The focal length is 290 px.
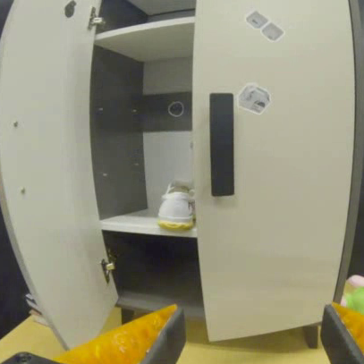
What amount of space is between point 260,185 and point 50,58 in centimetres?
37.3

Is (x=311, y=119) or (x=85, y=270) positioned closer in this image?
(x=311, y=119)

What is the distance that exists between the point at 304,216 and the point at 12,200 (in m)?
0.38

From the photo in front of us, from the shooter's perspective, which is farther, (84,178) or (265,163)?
(84,178)

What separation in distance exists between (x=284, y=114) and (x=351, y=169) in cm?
13.4

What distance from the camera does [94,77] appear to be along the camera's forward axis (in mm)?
485

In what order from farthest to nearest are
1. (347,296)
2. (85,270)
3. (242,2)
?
(347,296) > (85,270) > (242,2)

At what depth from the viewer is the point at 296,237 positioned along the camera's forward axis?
365mm

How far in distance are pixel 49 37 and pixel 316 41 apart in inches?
14.96

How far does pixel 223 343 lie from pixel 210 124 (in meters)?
0.51

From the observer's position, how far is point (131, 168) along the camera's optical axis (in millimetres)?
651

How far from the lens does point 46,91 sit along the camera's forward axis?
1.213 feet

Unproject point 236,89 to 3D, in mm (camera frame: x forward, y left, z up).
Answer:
(316, -59, 125)

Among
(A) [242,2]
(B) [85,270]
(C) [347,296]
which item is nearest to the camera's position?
(A) [242,2]

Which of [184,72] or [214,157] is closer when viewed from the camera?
[214,157]

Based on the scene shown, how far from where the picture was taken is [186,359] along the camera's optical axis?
1.588 feet

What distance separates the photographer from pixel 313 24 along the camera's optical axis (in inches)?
11.83

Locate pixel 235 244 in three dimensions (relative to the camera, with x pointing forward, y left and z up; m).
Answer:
(0.362, -0.069, -0.093)

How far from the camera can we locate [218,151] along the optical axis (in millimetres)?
318

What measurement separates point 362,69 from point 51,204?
1.615 feet

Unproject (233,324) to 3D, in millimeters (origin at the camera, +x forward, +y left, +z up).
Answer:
(395, -70, -254)

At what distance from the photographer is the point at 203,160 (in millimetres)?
333

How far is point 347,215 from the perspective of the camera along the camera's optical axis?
365 millimetres
